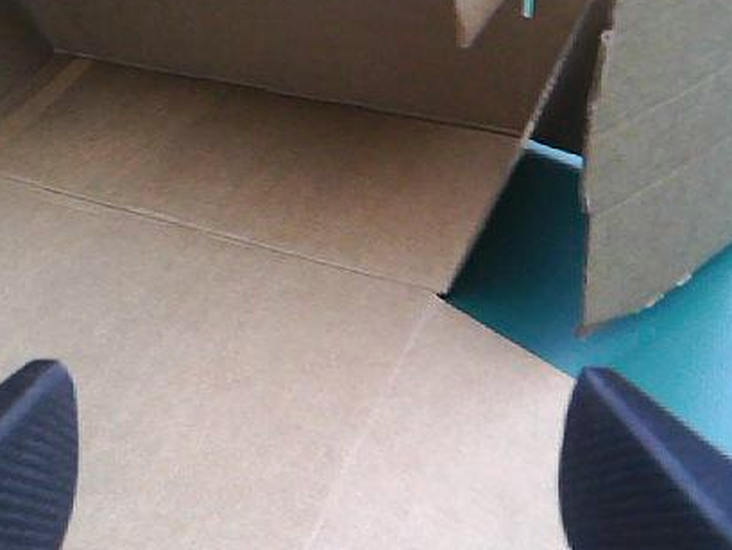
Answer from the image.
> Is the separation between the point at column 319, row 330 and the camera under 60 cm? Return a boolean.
true
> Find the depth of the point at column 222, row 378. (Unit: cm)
32.3
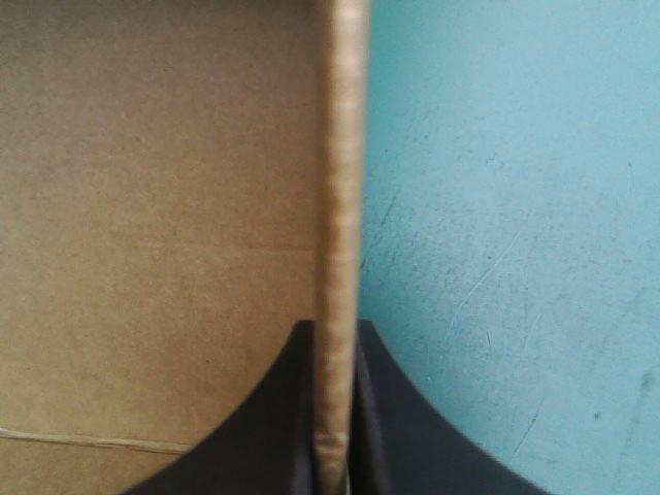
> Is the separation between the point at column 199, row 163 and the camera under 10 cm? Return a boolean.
false
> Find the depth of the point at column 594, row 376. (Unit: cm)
32.4
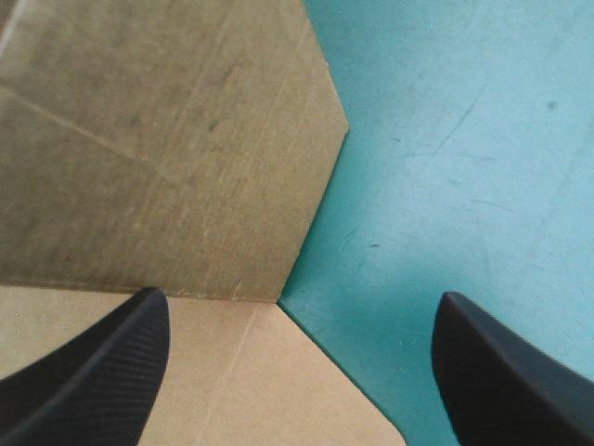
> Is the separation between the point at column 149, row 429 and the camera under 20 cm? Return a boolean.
false
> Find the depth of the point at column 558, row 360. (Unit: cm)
20.5
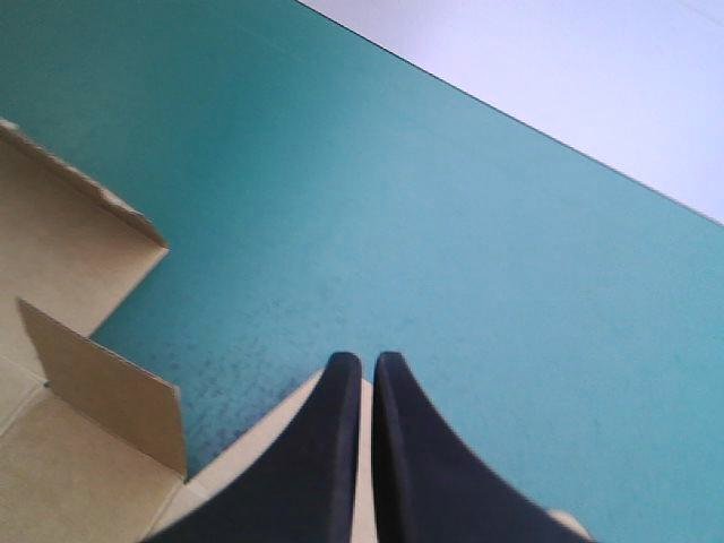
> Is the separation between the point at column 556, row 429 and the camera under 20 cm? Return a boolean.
false
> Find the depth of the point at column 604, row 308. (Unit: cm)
41.5
